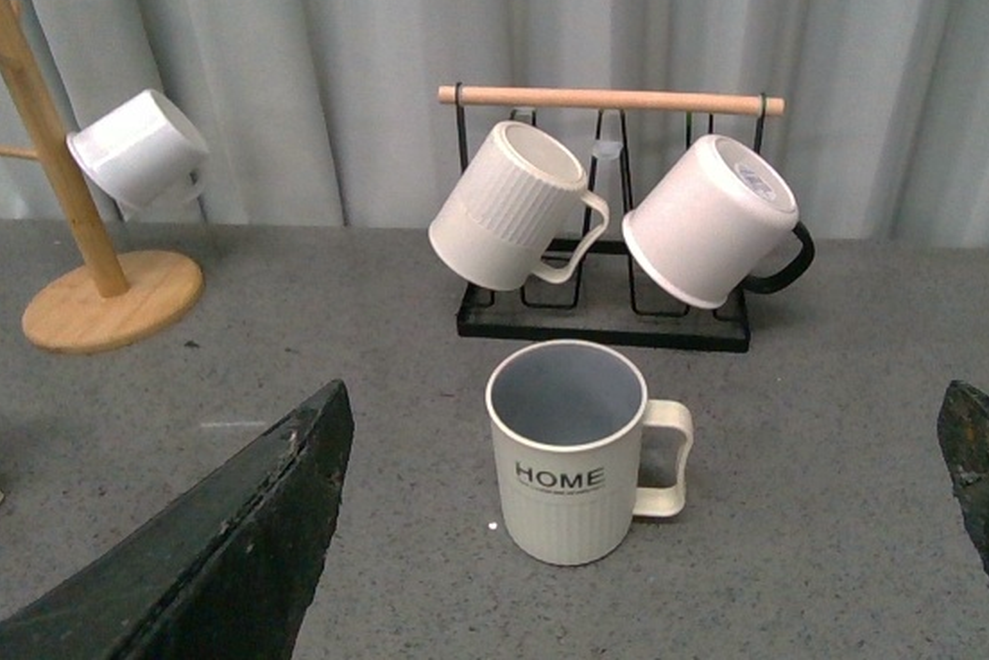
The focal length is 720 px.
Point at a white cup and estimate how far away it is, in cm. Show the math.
Pixel: (502, 216)
Opposite edges: (479, 284), (567, 151)
Span in the image = sqrt((567 - 479)^2 + (284 - 151)^2) = 159 px
Physical span ≈ 11.5 cm
Distance = focal length * physical span / span in the image = 720 * 11.5 / 159 = 52.1 cm
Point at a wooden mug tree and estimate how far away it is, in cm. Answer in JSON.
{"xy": [115, 300], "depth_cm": 58.5}
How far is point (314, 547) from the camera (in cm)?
8.7
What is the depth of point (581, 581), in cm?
38.3
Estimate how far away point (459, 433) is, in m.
0.475
